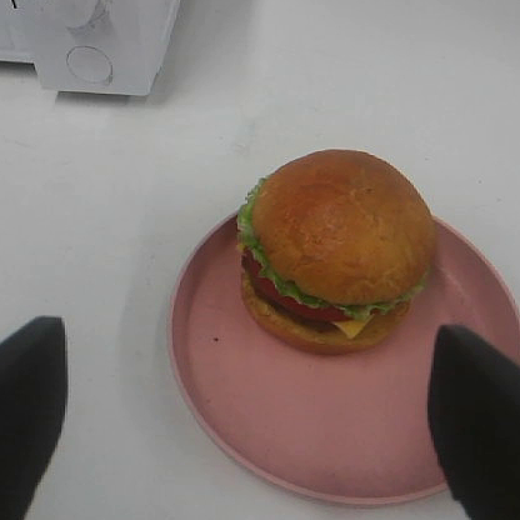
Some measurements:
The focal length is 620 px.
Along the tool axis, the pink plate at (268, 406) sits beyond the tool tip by 187 millimetres.
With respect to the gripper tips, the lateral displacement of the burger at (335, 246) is 47 millimetres right.
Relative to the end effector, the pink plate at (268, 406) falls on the right.
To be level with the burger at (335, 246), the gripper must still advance 198 millimetres.
